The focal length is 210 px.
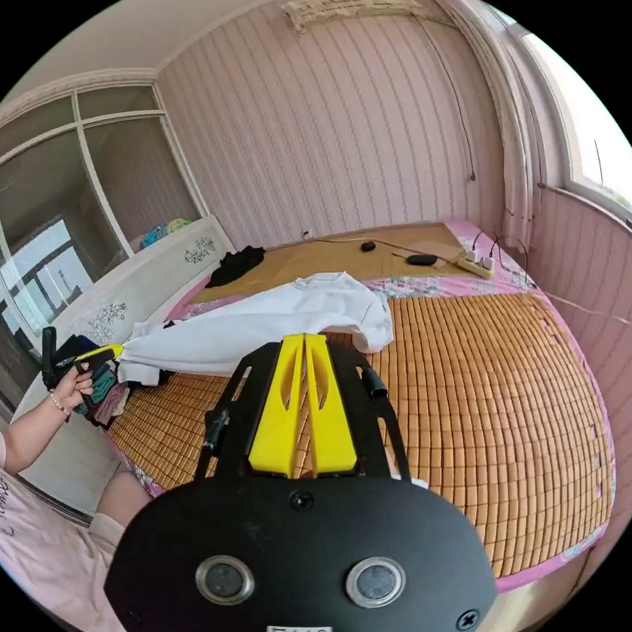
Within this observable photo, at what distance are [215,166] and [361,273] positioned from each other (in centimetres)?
181.3

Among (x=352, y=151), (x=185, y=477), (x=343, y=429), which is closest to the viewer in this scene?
(x=343, y=429)

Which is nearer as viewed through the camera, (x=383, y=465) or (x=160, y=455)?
(x=383, y=465)

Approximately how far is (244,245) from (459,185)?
2.023 metres

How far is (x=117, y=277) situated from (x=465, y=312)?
1.964 metres

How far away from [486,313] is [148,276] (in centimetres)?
198.4

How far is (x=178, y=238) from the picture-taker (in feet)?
5.021

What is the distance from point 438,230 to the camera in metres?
1.232

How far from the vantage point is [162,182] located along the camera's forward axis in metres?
1.674

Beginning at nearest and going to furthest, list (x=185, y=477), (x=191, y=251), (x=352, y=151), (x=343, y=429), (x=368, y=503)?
(x=368, y=503) < (x=343, y=429) < (x=185, y=477) < (x=352, y=151) < (x=191, y=251)

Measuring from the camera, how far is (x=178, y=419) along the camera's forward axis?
0.577m

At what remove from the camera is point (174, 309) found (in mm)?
1433

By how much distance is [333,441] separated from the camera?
0.201 ft

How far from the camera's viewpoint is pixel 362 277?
0.991m

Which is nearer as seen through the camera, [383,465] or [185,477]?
[383,465]

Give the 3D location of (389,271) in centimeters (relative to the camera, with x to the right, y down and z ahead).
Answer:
(34.7, -21.4, 96.6)

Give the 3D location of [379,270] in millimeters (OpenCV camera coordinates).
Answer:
(310, -227, 1002)

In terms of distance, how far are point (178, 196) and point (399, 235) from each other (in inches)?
85.54

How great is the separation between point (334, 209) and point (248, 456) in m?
1.829

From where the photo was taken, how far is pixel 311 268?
125.1 cm

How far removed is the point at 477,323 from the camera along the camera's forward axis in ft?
1.832

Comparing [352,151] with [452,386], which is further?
[352,151]

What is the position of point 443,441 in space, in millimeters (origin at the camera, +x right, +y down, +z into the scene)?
(268, 250, 341)
